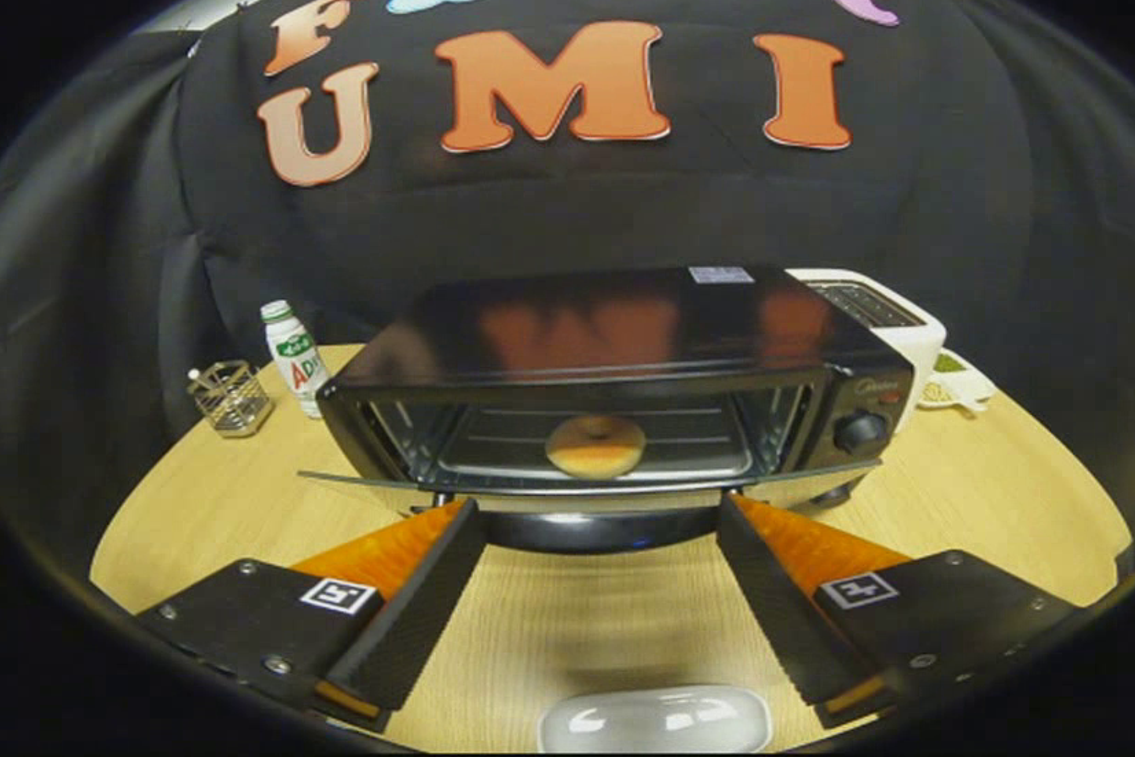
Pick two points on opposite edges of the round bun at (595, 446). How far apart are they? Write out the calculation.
Actual span ≈ 7.3 cm
Endpoints: (547, 441), (643, 452)
Span in pixels = √((643 − 547)² + (452 − 441)²) = 97 px
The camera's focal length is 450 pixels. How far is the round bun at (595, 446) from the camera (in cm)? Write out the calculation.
Distance = focal length × actual span / span in pixels = 450 × 7.3 / 97 = 33.9 cm
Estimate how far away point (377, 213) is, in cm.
74.4
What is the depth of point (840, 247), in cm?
72.6
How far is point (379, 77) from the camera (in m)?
0.593
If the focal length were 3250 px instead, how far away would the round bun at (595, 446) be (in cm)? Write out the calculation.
Distance = focal length × actual span / span in pixels = 3250 × 7.3 / 97 = 244.6 cm
